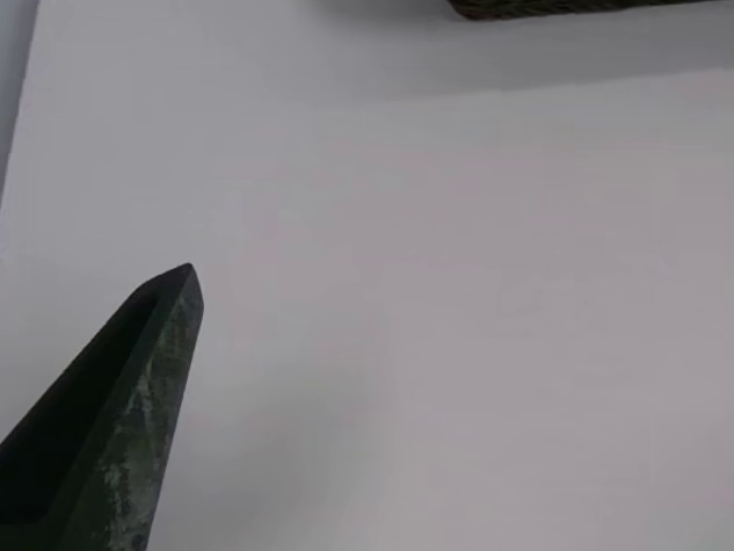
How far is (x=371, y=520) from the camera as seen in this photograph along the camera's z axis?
0.322 meters

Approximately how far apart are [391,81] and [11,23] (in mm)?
235

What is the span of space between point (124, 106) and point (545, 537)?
329 millimetres

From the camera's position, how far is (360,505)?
1.068 feet

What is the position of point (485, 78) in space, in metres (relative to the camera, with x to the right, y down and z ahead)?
(0.066, -0.108, 0.415)

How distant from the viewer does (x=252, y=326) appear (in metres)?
0.372

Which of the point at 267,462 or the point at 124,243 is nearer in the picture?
the point at 267,462

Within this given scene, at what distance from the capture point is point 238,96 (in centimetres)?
43.7

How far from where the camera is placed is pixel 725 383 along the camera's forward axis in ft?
1.052

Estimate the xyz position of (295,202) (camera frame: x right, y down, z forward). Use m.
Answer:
(-0.036, -0.038, 0.399)

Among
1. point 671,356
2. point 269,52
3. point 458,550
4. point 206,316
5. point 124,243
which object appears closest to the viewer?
point 458,550

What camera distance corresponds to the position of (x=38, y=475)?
82 mm

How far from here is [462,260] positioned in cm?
36.9

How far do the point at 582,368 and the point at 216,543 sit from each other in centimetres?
18.2

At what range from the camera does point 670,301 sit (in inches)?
13.45

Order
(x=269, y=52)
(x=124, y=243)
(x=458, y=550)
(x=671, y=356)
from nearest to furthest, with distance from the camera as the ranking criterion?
1. (x=458, y=550)
2. (x=671, y=356)
3. (x=124, y=243)
4. (x=269, y=52)

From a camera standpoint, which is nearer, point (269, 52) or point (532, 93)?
point (532, 93)

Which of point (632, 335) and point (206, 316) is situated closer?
point (632, 335)

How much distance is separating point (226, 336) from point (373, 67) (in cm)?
17.4

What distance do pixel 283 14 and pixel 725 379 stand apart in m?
0.321

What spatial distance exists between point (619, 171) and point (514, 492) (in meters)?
0.172

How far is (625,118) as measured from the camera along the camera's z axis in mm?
389

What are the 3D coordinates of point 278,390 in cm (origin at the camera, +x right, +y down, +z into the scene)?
(-4.1, 5.5, 35.5)
